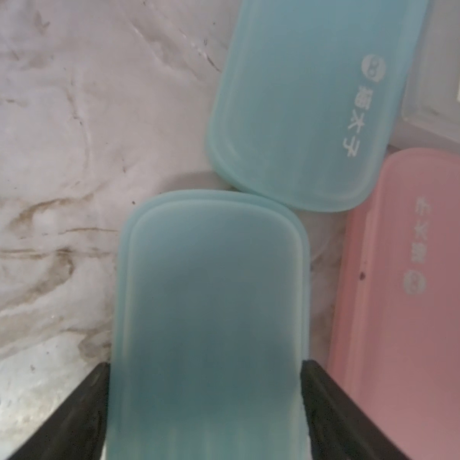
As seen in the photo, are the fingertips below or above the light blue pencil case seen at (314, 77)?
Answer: Below
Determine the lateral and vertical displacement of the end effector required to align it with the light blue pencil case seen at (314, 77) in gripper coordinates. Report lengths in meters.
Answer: Right 0.040 m; up 0.092 m
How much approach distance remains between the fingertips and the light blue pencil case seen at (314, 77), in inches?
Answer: Roughly 2.0 in
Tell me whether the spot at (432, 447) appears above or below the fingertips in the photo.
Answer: Below
